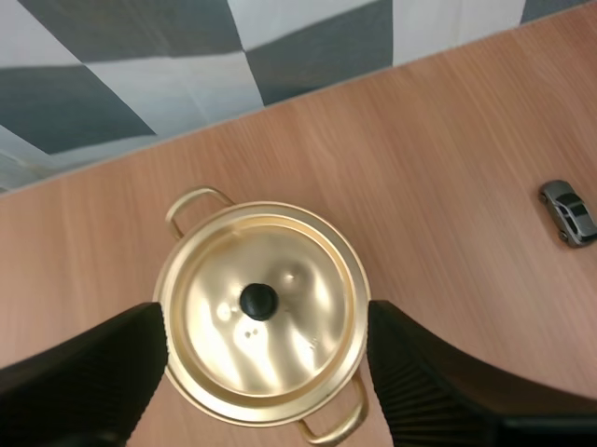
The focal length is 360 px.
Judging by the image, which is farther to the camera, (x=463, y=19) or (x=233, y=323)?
(x=463, y=19)

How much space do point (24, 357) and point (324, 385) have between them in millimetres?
309

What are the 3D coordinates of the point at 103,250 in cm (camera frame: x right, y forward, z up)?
(-21.5, 38.3, -3.0)

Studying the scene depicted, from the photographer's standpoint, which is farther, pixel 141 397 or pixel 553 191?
pixel 553 191

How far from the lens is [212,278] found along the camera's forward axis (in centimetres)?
28.9

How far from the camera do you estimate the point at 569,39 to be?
15.92 inches

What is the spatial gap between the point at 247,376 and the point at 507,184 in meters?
0.31

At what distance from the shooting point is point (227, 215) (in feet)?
1.00

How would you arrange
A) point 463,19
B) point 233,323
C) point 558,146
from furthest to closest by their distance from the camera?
point 463,19 → point 558,146 → point 233,323

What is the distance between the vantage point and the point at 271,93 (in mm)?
415

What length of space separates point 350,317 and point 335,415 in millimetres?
106

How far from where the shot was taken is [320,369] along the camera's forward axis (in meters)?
0.27

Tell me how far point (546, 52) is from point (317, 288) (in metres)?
0.38

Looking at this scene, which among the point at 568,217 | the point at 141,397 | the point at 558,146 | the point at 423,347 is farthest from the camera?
the point at 558,146

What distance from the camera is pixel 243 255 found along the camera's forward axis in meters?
0.29

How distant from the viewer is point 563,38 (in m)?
0.41

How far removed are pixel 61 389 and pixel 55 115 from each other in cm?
46.2

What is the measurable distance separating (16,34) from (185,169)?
0.18m

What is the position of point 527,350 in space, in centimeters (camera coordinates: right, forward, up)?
(19.8, 31.9, -11.4)

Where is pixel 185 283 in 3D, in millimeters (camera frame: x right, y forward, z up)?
(-96, 291, -49)

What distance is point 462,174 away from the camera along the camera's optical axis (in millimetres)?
371

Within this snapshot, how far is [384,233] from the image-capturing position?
361mm

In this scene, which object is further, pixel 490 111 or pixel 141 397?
pixel 490 111
